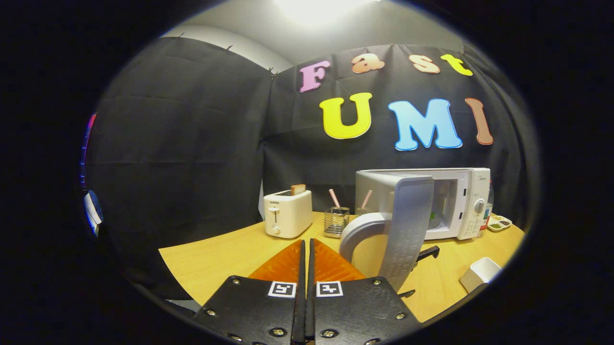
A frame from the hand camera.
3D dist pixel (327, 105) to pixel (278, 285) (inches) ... 37.5
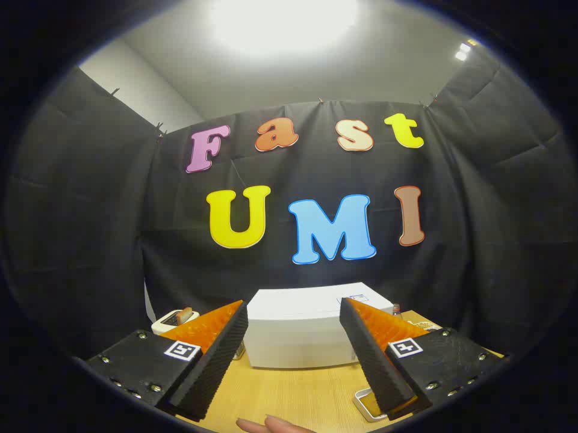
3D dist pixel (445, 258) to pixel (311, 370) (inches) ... 31.1
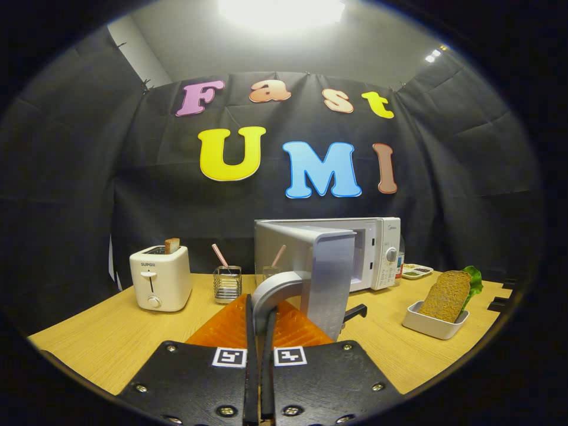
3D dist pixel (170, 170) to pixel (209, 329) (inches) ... 33.7
